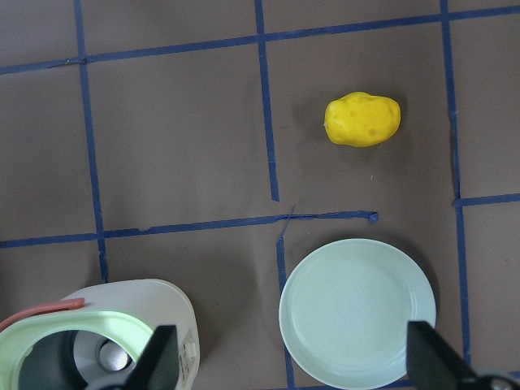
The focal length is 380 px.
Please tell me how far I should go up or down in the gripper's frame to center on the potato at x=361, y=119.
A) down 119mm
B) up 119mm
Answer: B
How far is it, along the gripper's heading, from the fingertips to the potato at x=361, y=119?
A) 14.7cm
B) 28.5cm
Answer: B
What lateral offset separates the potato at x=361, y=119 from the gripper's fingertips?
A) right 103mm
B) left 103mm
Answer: A
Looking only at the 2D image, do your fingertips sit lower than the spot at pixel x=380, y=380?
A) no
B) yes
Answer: A
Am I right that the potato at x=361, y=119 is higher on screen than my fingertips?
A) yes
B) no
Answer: A
